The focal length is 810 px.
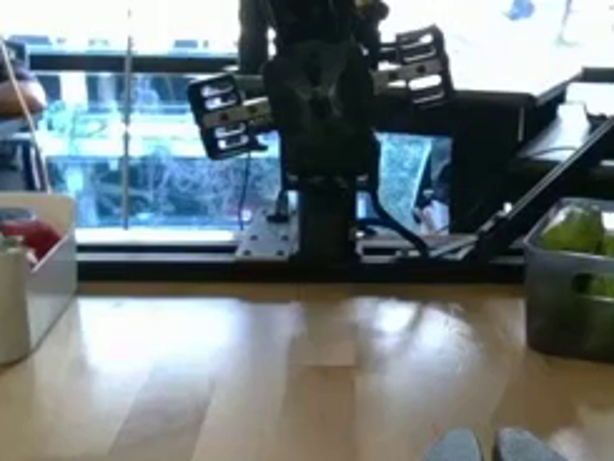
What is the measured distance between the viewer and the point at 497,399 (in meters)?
0.532

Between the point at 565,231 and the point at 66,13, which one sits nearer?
the point at 565,231

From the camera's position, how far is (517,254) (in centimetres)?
78.5

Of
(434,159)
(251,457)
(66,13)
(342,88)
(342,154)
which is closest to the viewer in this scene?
(251,457)

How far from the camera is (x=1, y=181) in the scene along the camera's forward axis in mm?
2759

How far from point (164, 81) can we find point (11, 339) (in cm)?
304.0

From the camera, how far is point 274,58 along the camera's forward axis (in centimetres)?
58.7

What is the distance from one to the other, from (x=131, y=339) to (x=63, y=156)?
10.261ft

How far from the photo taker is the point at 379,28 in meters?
0.615

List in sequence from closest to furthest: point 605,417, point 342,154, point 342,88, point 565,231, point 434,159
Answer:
1. point 605,417
2. point 342,88
3. point 565,231
4. point 342,154
5. point 434,159

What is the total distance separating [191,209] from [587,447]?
3.220m

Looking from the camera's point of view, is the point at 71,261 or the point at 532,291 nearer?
the point at 532,291

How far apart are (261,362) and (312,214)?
0.659ft

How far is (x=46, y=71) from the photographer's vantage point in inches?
142.25

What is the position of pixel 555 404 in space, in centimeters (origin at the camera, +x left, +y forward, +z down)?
(-16.7, 52.2, 11.7)

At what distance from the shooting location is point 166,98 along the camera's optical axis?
3548 mm

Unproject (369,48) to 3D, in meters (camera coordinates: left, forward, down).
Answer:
(-0.047, 0.598, -0.129)

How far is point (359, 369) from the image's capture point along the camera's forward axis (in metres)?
0.583

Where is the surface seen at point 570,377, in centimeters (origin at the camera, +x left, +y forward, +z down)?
(-19.0, 56.2, 10.6)

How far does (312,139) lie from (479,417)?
0.307 m

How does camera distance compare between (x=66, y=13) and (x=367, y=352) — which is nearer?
(x=367, y=352)

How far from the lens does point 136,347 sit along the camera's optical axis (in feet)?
2.077

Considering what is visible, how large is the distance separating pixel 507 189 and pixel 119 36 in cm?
278.2
